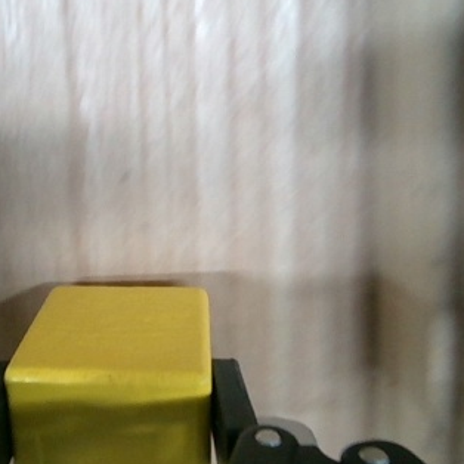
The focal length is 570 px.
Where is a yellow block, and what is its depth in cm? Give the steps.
Location: (110, 367)
Opposite edges: (11, 408), (209, 408)
Size in the image = 209 - 11 = 198 px
Physical size ≈ 4.7 cm
Depth = focal length · physical size / size in the image = 570 · 4.7 / 198 = 13.5 cm
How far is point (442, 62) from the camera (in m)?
0.150
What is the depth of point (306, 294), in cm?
19.2
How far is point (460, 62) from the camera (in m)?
0.144
